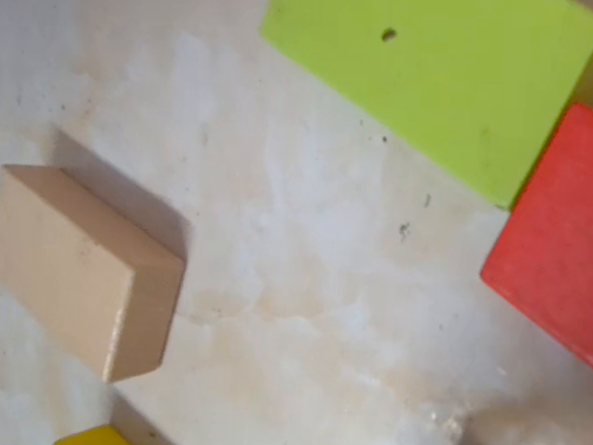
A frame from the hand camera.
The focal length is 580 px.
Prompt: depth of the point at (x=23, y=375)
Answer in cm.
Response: Approximately 20.9 cm.

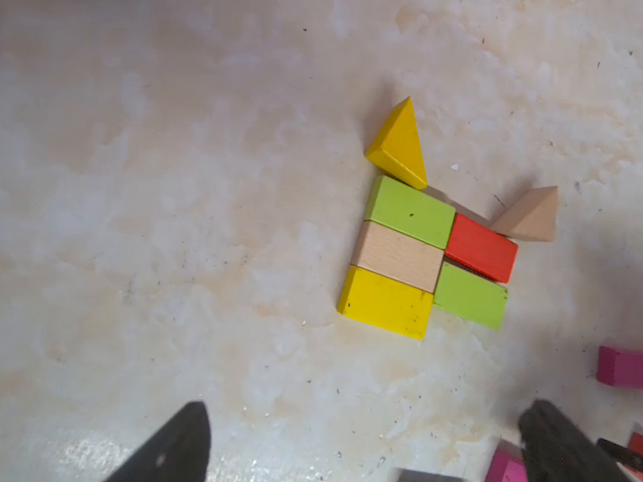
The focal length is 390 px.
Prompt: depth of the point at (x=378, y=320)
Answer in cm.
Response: Approximately 25.4 cm.

